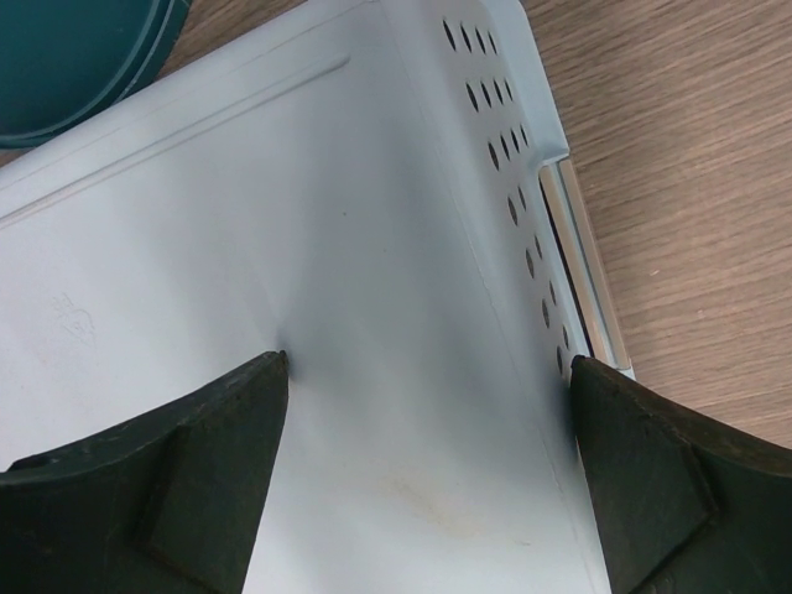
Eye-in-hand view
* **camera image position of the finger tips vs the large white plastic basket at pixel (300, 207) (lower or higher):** Lower
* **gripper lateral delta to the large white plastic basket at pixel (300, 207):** Left: 0.03 meters
